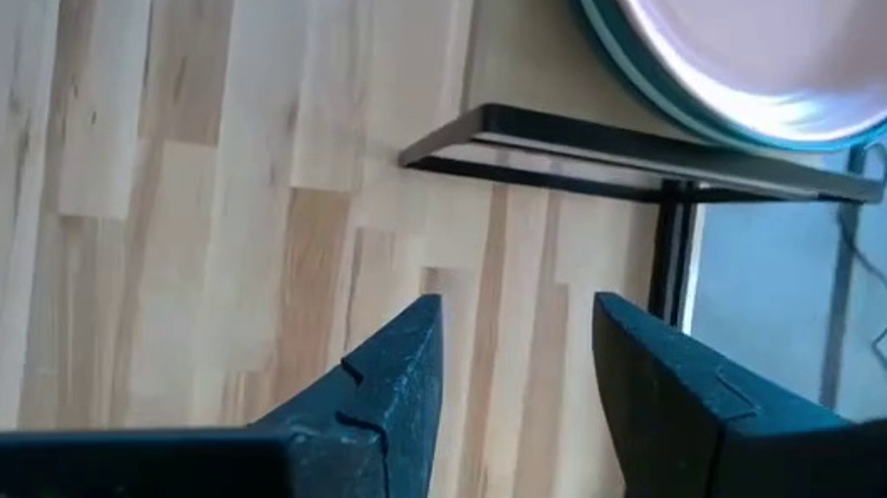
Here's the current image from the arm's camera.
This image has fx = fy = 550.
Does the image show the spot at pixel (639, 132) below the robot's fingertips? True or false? False.
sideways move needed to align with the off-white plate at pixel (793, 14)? Roughly 12.7cm right.
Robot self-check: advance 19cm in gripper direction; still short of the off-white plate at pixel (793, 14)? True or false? false
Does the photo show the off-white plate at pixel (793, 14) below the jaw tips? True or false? False.
